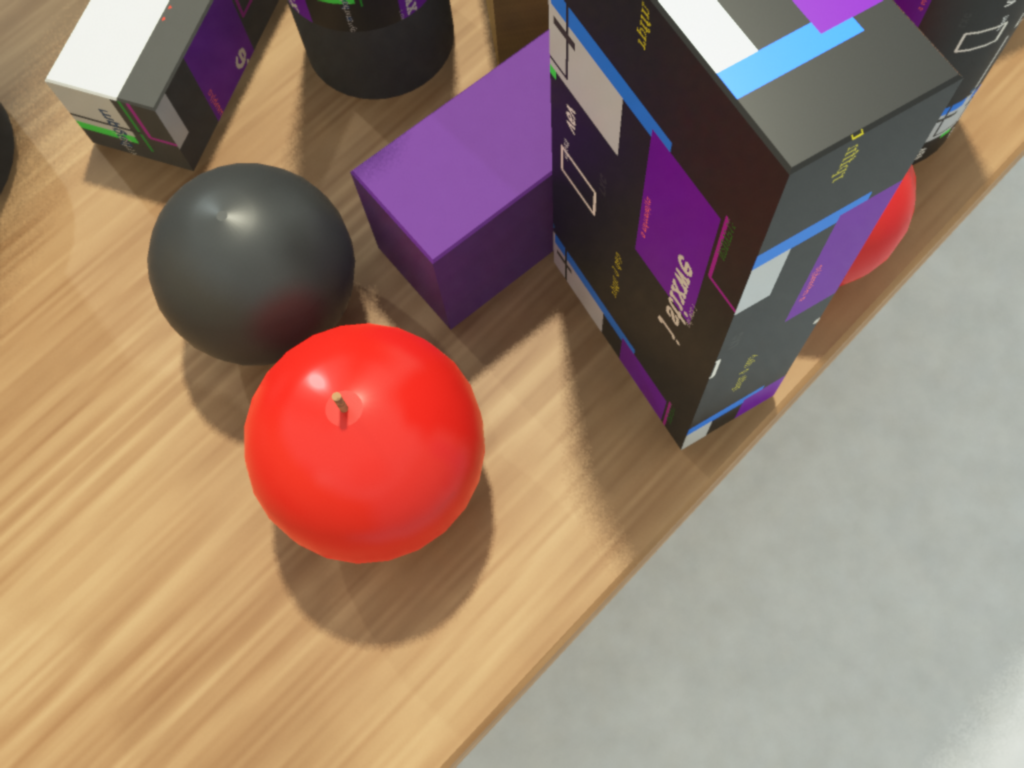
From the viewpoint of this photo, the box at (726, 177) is 7.9in away.
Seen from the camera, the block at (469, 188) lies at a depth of 12.6in.
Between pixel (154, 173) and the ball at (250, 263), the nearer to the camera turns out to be the ball at (250, 263).
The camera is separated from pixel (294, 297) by 12.3in.
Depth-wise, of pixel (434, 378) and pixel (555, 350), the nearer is pixel (434, 378).
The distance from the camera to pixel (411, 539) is 11.6in.
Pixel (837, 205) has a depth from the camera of 8.1in.
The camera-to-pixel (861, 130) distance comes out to 7.1in.
